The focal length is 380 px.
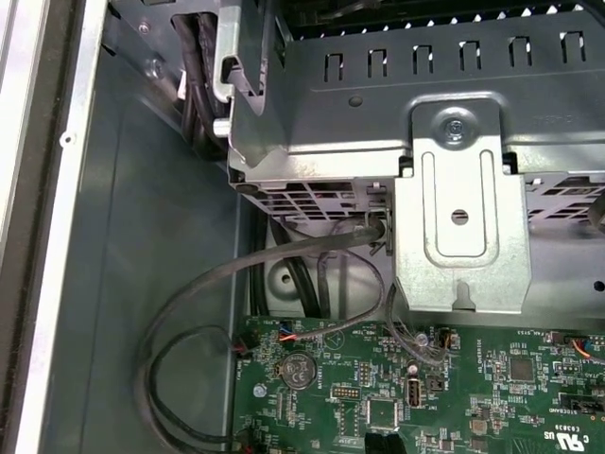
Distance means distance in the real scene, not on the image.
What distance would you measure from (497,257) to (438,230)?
2.2 cm

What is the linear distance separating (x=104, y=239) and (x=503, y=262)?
13.3 cm

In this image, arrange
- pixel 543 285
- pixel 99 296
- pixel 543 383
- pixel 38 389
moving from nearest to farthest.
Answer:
1. pixel 38 389
2. pixel 99 296
3. pixel 543 383
4. pixel 543 285

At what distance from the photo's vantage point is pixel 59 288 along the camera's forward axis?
0.299ft

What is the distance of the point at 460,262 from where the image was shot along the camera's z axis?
5.14 inches

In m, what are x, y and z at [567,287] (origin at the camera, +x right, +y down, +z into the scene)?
(0.154, 0.032, 0.215)

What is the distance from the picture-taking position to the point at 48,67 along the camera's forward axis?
0.296ft

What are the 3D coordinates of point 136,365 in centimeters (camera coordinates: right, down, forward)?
(-6.1, 4.9, 13.6)

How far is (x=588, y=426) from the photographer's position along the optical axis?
0.621 feet

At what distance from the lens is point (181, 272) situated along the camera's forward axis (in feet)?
0.550

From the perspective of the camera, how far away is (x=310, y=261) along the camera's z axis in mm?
236

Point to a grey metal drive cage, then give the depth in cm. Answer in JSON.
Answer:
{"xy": [454, 189], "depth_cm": 13.1}

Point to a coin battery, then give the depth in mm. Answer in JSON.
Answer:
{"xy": [300, 370], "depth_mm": 219}

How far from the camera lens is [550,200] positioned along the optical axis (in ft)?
0.521

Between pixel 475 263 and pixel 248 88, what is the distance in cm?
9.4

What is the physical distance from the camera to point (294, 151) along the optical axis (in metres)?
0.135

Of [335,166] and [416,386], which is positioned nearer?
[335,166]

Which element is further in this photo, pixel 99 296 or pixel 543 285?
pixel 543 285

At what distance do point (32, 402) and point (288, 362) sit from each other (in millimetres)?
147

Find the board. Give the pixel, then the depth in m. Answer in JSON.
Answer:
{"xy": [425, 398], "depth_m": 0.205}
